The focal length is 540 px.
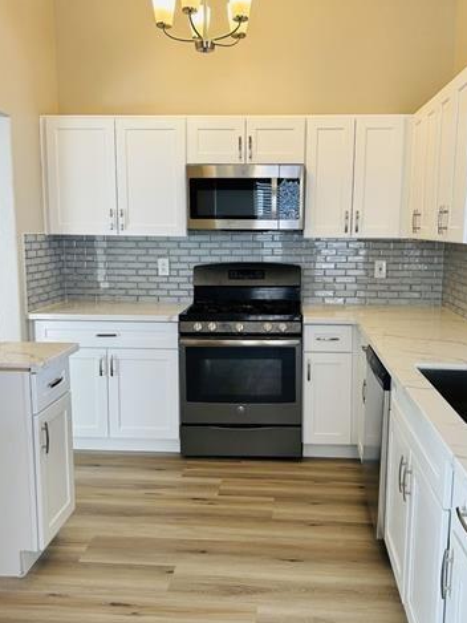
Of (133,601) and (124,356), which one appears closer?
(133,601)

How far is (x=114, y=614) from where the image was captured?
2.12 m

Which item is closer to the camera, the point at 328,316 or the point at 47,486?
the point at 47,486

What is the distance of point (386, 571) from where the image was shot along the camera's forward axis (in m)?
2.34

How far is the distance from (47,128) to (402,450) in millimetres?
3024

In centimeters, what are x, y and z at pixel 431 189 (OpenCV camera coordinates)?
(105, -65, 283)

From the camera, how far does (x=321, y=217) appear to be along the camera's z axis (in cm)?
355

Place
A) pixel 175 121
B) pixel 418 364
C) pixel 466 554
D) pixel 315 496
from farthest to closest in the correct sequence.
1. pixel 175 121
2. pixel 315 496
3. pixel 418 364
4. pixel 466 554

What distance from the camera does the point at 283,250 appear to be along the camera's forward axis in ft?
12.8

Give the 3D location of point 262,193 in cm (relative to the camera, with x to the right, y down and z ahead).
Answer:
(18, -75, 342)

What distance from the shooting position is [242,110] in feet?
12.4

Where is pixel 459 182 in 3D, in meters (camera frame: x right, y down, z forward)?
(0.99, -0.56, 2.33)

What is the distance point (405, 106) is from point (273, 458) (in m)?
2.54

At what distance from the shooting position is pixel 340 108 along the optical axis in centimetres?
373

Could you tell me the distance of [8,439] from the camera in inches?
88.9

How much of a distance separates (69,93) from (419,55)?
8.07 feet

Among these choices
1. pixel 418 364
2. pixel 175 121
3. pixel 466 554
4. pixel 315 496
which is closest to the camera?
pixel 466 554

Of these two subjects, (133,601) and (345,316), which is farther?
(345,316)

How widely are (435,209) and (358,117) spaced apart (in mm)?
1039

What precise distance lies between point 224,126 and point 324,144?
2.15ft

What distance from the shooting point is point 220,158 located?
3544 millimetres

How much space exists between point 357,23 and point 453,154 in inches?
68.5

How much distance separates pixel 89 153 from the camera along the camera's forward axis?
363 centimetres
